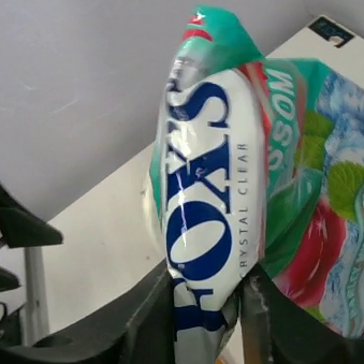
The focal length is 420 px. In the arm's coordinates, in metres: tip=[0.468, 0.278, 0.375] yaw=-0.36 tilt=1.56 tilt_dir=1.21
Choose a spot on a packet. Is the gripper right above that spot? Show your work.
Packet: pixel (250, 182)
Spot straight below the gripper: (211, 265)
Error right in the image ~ 0.029 m
Error up in the image ~ 0.003 m
Image right, in the arm's axes = (cos(yaw), sin(yaw)) = (cos(-0.36), sin(-0.36)) = (0.936, -0.352)
Image up, in the arm's axes = (-sin(yaw), cos(yaw)) = (0.352, 0.936)
Move = error right * image right + error up * image up = 0.029 * (0.936, -0.352) + 0.003 * (0.352, 0.936) = (0.028, -0.007) m
Target = tip + move = (0.468, 0.278) + (0.028, -0.007) = (0.496, 0.271) m
Distance to move = sqrt(0.028**2 + (-0.007)**2) = 0.029 m
Lined up (within 0.02 m)? 0.029 >= 0.02, so no
